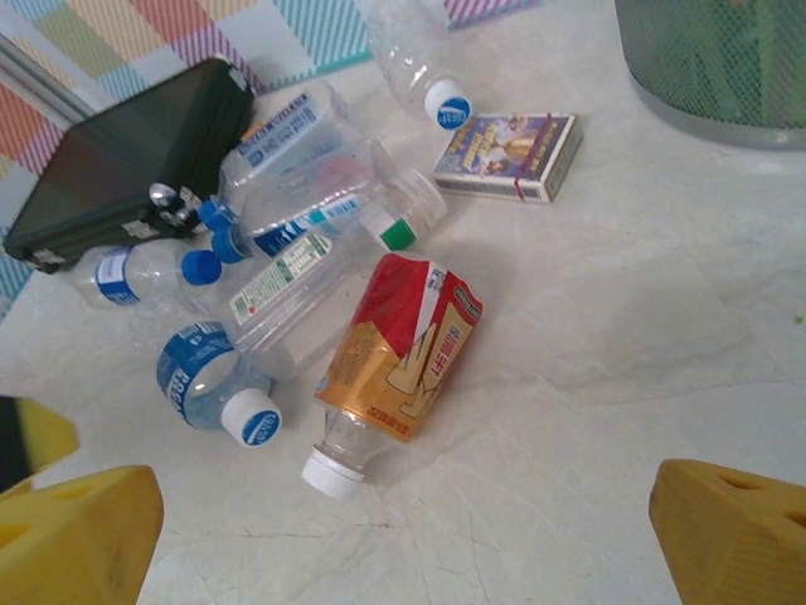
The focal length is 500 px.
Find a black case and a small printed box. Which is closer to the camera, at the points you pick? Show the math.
Black case: at (126, 158), depth: about 51.0 cm
Small printed box: at (510, 141), depth: about 33.2 cm
Depths: 33.2 < 51.0
Closer: small printed box
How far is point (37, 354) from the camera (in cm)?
54.5
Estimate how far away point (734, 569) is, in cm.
7.2
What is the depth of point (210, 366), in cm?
30.3
